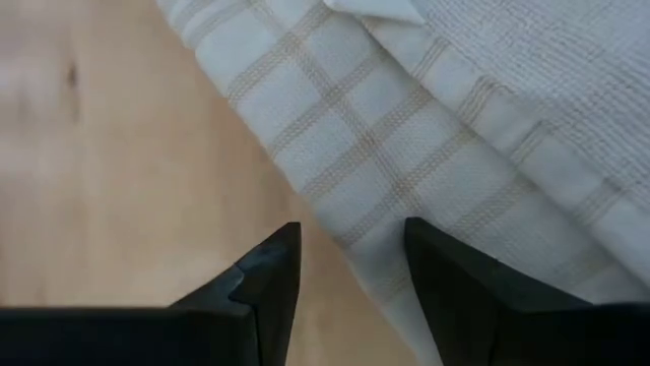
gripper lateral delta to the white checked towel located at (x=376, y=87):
right by 0.5 cm
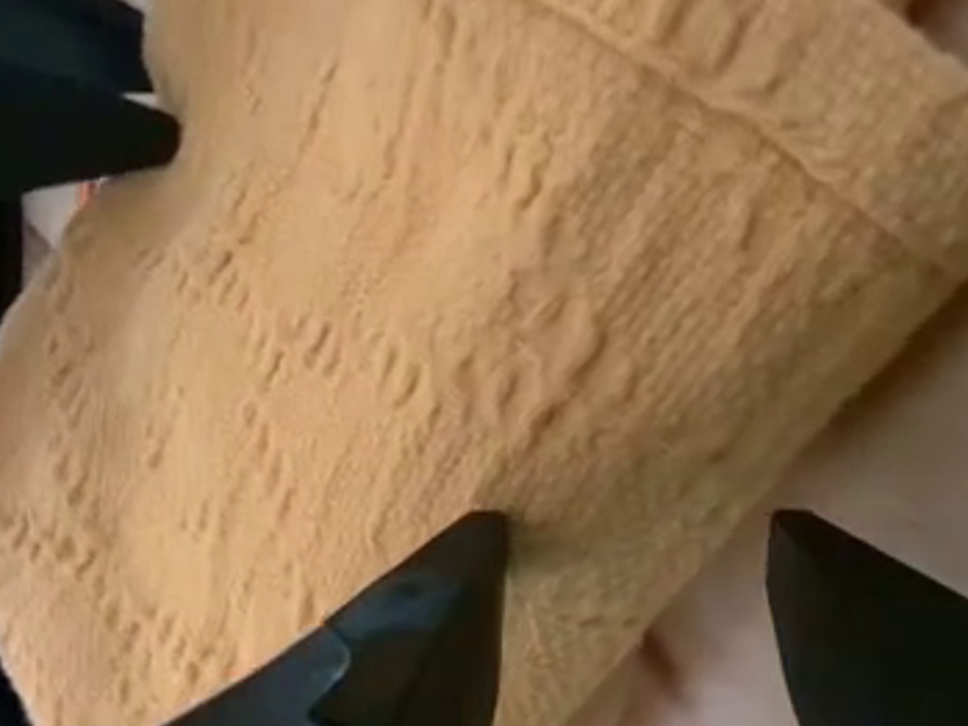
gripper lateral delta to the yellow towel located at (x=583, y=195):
left by 0.9 cm
